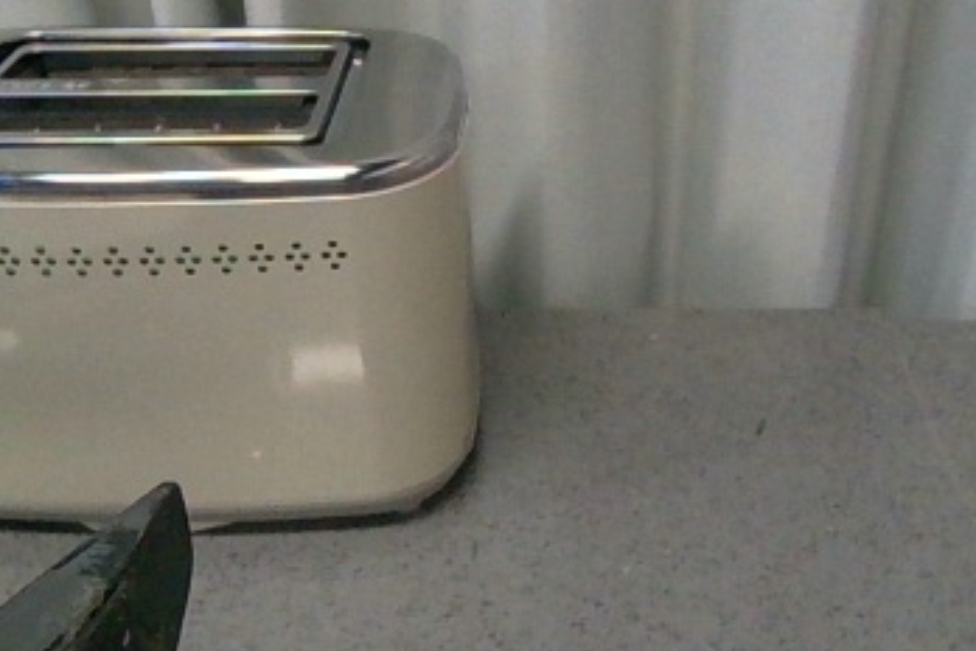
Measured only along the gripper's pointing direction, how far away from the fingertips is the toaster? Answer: approximately 11.0 inches
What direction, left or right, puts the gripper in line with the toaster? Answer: left
